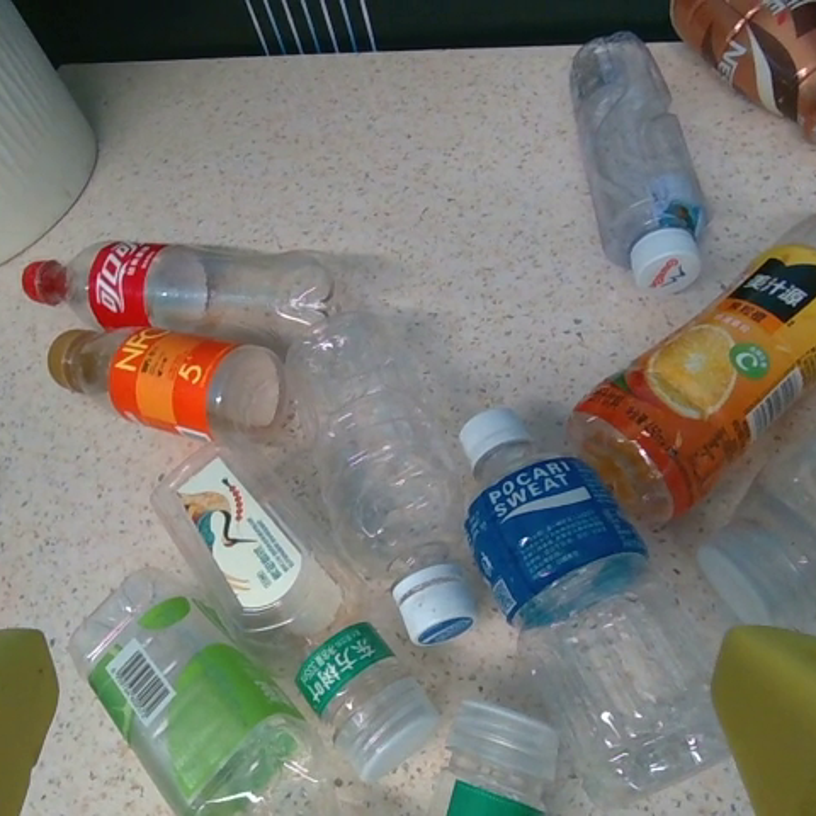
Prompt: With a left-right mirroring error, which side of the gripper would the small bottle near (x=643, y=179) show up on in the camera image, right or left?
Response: left

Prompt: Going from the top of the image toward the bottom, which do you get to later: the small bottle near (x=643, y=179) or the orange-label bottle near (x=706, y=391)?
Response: the orange-label bottle

